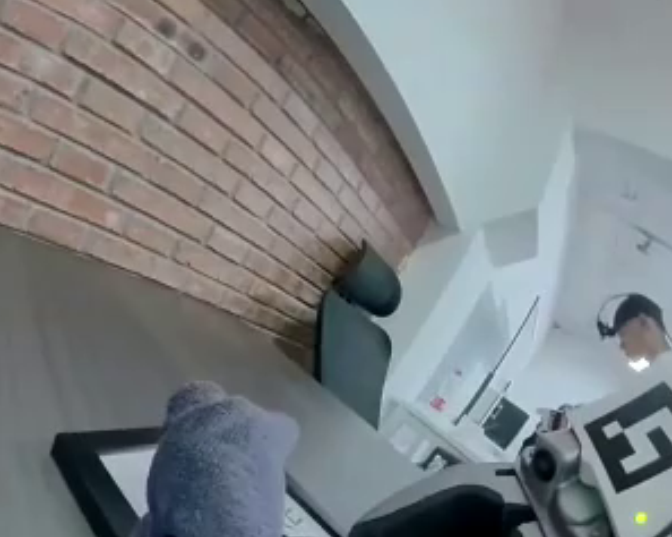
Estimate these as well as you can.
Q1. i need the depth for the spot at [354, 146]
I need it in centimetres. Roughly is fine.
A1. Its depth is about 101 cm.

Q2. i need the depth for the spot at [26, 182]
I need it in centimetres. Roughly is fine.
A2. Its depth is about 43 cm.

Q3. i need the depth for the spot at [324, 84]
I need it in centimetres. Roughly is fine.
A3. Its depth is about 86 cm.

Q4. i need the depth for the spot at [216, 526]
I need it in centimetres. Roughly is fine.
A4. Its depth is about 6 cm.

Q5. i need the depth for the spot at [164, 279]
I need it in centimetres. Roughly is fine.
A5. Its depth is about 68 cm.

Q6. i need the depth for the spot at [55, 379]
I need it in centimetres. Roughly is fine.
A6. Its depth is about 16 cm.

